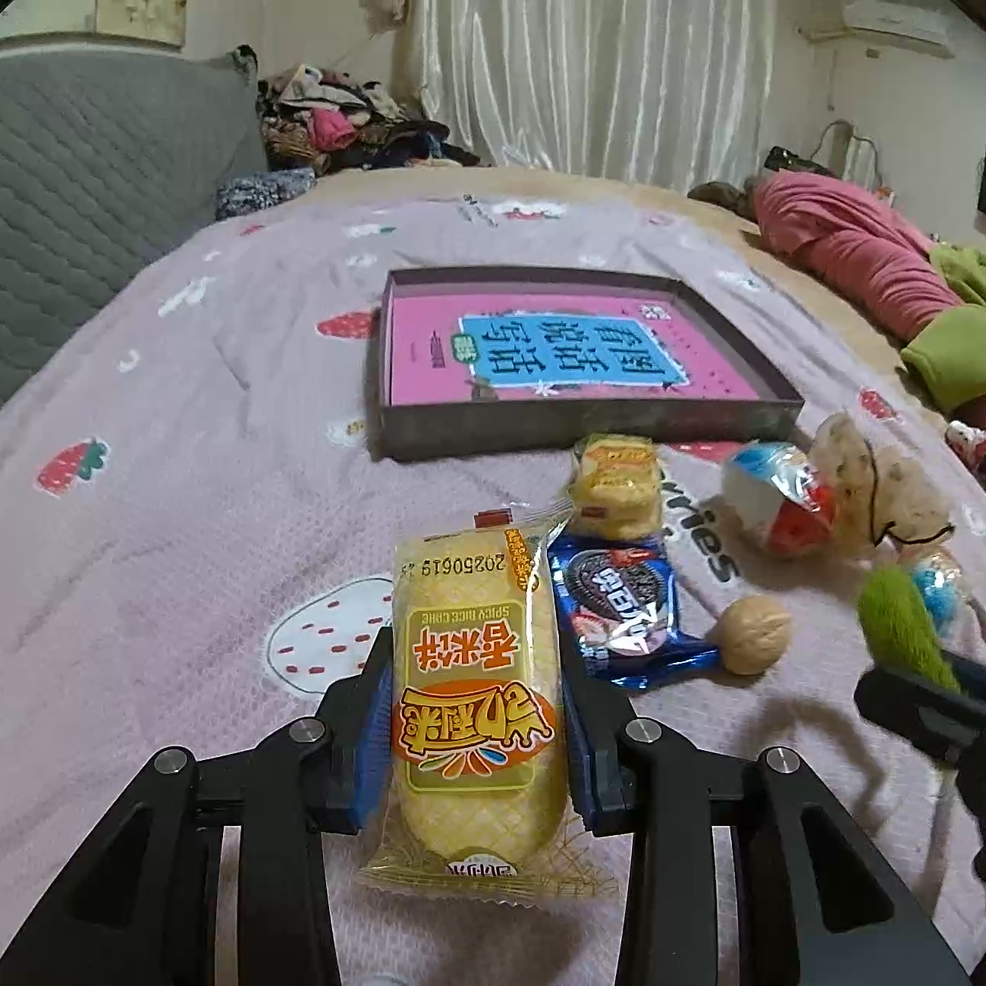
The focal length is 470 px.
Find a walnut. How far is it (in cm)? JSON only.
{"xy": [753, 633], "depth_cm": 16.0}
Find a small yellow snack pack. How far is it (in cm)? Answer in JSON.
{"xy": [617, 482], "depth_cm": 20.0}
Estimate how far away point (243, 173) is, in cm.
95.2
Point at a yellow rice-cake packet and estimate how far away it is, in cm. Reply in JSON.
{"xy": [472, 682], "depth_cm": 9.5}
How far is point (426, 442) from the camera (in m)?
0.261
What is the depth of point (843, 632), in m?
0.176
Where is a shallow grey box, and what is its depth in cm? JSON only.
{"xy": [579, 428], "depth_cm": 27.1}
